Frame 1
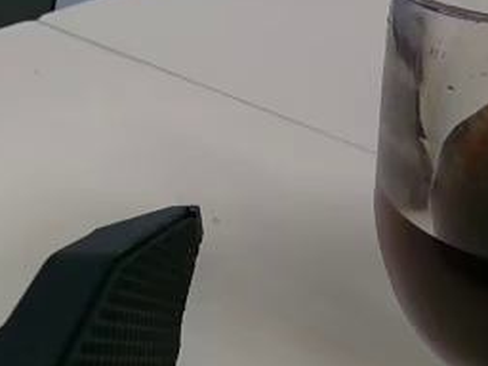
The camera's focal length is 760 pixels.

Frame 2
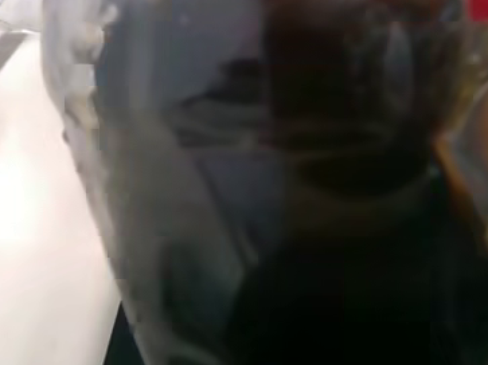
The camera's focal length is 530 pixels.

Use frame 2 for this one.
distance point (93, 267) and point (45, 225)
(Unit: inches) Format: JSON {"estimate_in": 1.0}
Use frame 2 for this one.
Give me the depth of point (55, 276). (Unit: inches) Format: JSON {"estimate_in": 6.1}
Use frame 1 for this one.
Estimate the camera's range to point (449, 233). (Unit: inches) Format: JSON {"estimate_in": 5.3}
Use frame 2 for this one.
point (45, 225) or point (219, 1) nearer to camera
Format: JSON {"estimate": "point (219, 1)"}
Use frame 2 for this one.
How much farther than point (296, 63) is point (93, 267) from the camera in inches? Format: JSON {"estimate_in": 2.5}
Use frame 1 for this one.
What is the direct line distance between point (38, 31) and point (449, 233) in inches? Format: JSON {"estimate_in": 23.8}
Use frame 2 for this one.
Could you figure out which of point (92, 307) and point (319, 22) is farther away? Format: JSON {"estimate": "point (92, 307)"}
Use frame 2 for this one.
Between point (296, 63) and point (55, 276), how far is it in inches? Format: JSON {"estimate_in": 4.0}
